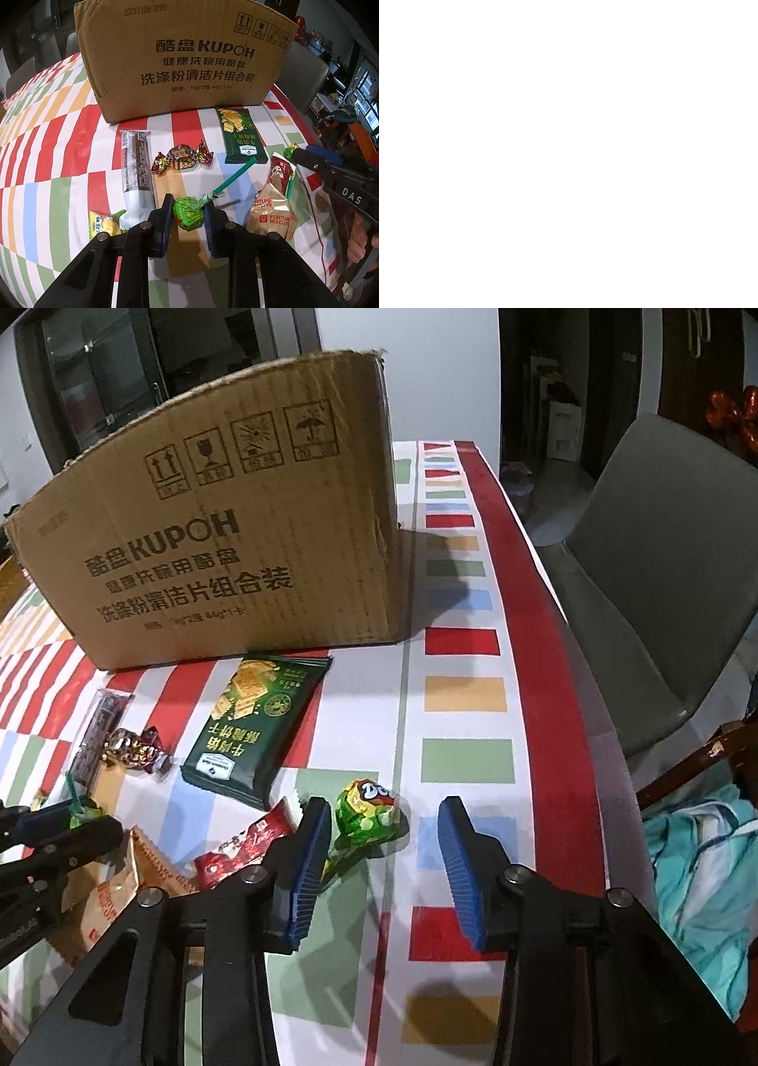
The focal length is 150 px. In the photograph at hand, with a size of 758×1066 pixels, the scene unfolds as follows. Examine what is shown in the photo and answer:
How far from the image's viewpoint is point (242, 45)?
0.10 meters

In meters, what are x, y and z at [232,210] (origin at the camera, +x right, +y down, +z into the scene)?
(0.042, 0.047, 0.127)

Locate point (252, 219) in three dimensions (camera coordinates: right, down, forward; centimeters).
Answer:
(5.0, 4.5, 9.8)

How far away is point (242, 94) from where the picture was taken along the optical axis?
0.17 m

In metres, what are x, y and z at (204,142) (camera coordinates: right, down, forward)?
(0.019, -0.021, 0.160)

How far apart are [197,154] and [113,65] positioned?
115 millimetres

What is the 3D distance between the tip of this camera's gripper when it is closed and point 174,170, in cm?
3.0

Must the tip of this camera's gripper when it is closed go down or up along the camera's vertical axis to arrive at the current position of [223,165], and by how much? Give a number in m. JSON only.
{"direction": "up", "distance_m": 0.030}

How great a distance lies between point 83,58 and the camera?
0.252 ft

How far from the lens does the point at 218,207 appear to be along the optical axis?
0.13 meters

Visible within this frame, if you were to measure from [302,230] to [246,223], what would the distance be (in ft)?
0.28

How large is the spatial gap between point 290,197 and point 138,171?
168 mm

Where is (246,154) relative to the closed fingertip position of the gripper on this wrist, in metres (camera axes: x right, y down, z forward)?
(0.060, -0.042, 0.012)

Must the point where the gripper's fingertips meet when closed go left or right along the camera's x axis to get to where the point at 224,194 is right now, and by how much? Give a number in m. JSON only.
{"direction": "right", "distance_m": 0.035}

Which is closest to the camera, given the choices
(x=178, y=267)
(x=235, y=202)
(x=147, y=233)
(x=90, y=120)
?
(x=147, y=233)

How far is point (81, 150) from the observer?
0.14 meters

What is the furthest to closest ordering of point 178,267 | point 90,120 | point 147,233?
1. point 90,120
2. point 178,267
3. point 147,233

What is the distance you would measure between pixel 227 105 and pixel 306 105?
512 millimetres

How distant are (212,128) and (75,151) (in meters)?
0.17

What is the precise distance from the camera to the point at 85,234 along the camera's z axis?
0.328 feet

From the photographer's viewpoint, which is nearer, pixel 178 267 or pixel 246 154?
pixel 178 267

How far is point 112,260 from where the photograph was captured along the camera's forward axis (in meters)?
0.06

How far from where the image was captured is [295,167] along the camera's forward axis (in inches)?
5.46

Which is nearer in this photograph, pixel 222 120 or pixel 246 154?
pixel 246 154

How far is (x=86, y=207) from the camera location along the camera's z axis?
0.11 m

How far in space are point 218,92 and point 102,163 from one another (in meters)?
0.15
